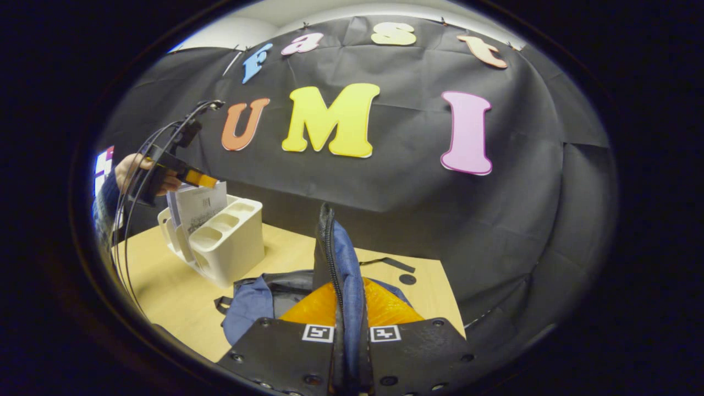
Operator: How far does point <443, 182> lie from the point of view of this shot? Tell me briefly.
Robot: Somewhere near 0.469 metres.
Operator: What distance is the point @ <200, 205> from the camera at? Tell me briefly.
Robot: Approximately 0.362 metres.
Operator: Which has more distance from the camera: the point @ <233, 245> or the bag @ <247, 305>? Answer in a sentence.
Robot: The point @ <233, 245> is further away.
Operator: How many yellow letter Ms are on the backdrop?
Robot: There is one yellow letter M.
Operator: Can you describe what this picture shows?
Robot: A gripper holds part of a dark blue bag on a table, beside a white organizer that someone is reaching toward with another handheld device, in front of a black backdrop with colorful letters.
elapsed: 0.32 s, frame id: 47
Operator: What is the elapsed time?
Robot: The elapsed time is 0.32 s.
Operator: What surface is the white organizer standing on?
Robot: A light wooden table
